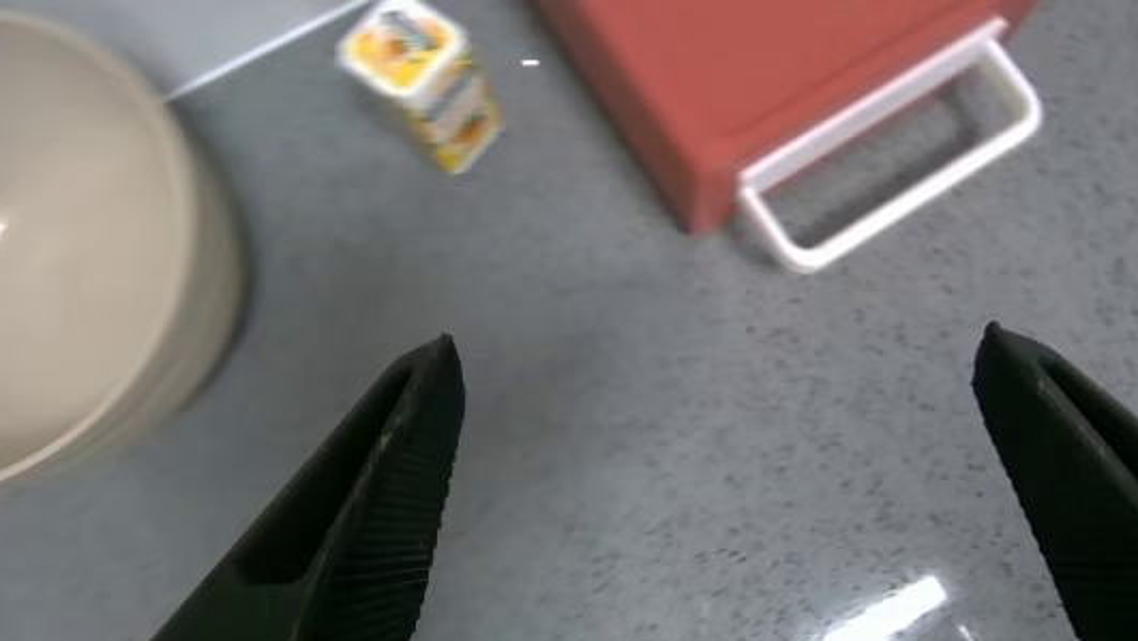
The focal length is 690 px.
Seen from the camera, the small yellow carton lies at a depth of 12in.
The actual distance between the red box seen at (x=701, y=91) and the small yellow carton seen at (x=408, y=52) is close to 5in.
